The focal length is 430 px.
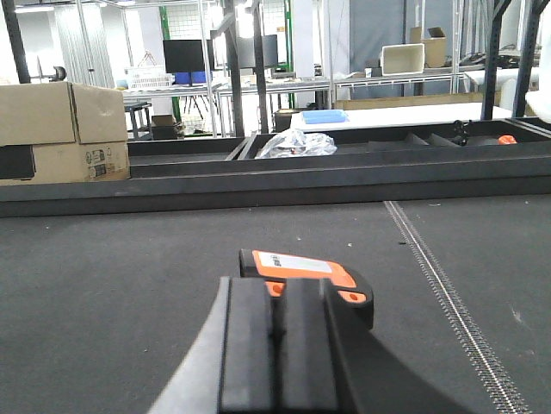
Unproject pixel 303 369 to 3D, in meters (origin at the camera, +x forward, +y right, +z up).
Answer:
(0.078, 0.005, -0.032)

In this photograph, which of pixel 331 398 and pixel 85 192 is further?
pixel 85 192

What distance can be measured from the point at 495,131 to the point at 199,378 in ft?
6.245

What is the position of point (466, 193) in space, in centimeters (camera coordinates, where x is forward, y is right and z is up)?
(90.2, 40.1, 0.2)

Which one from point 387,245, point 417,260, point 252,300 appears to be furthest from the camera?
point 387,245

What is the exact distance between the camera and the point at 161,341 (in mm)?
521

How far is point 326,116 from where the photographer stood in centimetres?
213.2

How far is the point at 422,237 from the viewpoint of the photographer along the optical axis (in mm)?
734

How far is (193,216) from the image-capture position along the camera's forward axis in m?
0.910

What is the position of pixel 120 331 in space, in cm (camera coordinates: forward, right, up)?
(54.8, -19.7, -17.5)

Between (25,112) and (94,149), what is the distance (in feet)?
0.519

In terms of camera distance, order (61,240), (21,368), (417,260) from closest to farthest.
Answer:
1. (21,368)
2. (417,260)
3. (61,240)

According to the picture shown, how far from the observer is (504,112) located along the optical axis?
2.062m

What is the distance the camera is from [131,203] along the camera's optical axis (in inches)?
37.55

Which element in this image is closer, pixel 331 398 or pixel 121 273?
pixel 331 398

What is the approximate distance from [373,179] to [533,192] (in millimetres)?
328

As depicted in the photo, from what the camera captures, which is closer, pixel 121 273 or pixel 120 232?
pixel 121 273

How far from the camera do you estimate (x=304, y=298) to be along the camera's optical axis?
101mm

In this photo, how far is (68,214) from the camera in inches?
38.19

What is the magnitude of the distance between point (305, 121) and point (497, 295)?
1604 mm

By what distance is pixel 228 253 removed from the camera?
2.413 ft

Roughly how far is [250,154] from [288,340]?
1.545 metres

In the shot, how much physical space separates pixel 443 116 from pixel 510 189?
1.283 meters
